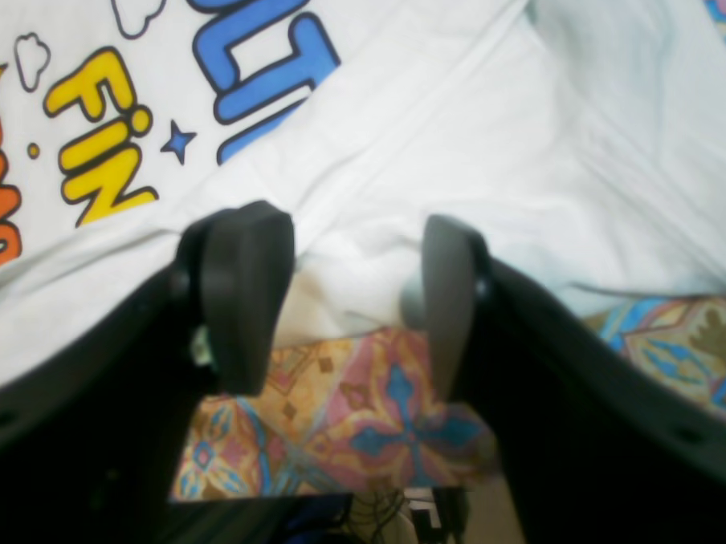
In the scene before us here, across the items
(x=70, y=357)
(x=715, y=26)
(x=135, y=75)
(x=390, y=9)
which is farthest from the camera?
(x=135, y=75)

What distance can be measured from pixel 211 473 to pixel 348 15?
25.1 centimetres

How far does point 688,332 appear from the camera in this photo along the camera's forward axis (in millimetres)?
171

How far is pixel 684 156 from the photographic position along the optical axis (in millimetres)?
169

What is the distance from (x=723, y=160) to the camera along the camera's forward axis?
166 millimetres

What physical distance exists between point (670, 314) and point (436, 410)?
0.10 meters

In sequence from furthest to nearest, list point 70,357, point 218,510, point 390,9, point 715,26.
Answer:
1. point 218,510
2. point 390,9
3. point 715,26
4. point 70,357

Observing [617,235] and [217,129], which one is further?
[217,129]

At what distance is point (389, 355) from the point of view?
0.685ft

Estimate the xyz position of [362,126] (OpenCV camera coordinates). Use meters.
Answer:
(-0.001, -0.069, 0.207)

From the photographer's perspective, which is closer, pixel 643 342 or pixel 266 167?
pixel 643 342

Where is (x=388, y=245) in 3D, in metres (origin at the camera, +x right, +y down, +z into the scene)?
(0.011, -0.012, 0.206)

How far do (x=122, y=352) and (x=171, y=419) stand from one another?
0.84 inches

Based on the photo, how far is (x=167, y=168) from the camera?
242 millimetres

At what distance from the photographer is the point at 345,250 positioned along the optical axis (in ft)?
0.70

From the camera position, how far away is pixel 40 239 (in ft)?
0.90

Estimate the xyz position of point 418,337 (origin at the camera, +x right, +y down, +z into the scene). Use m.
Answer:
(0.025, 0.030, 0.204)

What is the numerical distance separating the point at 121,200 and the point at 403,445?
208mm

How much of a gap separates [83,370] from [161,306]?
0.02 metres

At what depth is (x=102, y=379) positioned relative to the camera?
0.205ft

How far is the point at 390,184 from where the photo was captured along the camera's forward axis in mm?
204

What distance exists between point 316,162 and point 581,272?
12.6cm

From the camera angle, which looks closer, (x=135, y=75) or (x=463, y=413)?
(x=463, y=413)
